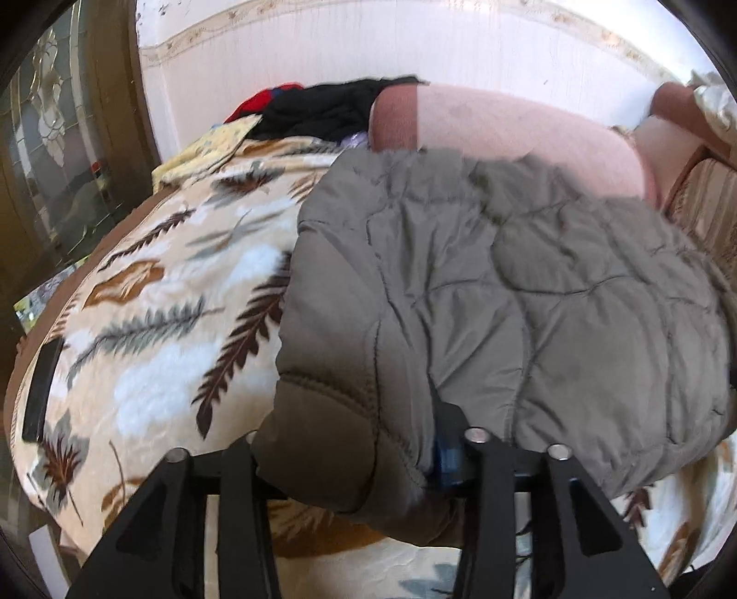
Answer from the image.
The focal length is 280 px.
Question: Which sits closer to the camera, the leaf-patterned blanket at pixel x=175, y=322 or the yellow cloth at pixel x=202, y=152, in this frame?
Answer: The leaf-patterned blanket.

